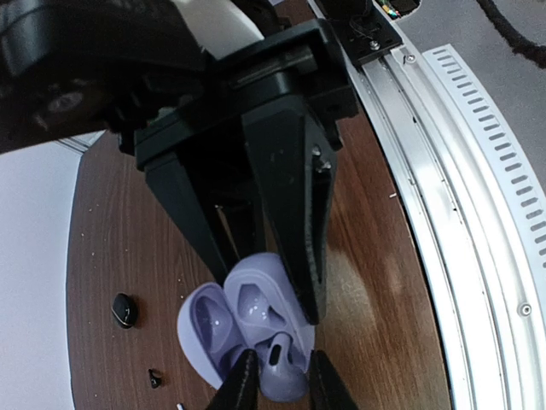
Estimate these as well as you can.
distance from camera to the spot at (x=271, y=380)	3.3 inches
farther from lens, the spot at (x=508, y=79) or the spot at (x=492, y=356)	the spot at (x=508, y=79)
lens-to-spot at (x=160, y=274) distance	14.5 inches
